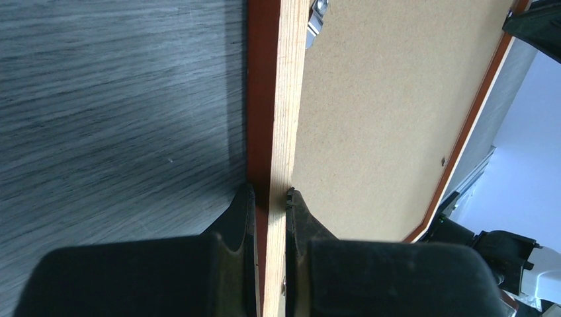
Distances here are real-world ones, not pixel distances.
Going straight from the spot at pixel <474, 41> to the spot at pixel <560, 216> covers 61.5 centimetres.
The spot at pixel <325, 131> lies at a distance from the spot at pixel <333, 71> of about 3.5 centimetres.
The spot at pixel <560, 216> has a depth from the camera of 62.9 centimetres.
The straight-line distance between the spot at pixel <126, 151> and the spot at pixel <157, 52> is 3.6 centimetres.
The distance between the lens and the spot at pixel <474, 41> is 27.0 centimetres.
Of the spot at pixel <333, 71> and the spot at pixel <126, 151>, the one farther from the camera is the spot at pixel <333, 71>.
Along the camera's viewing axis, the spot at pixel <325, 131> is 17.0 centimetres out.
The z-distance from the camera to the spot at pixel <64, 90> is 8.2 centimetres.
